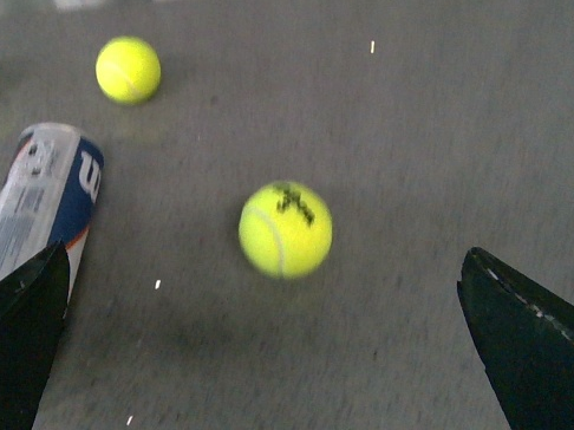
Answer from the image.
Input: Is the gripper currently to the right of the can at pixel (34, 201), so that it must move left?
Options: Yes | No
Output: Yes
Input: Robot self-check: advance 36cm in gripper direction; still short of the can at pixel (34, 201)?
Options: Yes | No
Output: No
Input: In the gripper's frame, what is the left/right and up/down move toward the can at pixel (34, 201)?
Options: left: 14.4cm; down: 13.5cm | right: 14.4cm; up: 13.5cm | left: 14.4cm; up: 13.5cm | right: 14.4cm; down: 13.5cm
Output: left: 14.4cm; down: 13.5cm
